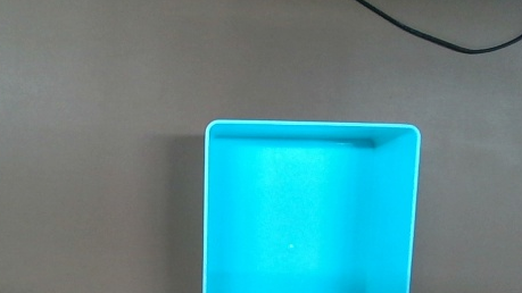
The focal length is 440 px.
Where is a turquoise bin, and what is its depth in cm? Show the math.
Location: (311, 200)
Endpoints: (204, 256), (411, 261)
Apparent size = √((411 − 204)² + (261 − 256)²) = 207 px
Actual size ≈ 25.6 cm
Depth = focal length × actual size / apparent size = 440 × 25.6 / 207 = 54.4 cm
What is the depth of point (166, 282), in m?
0.604
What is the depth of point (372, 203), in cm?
59.1
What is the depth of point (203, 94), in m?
0.576
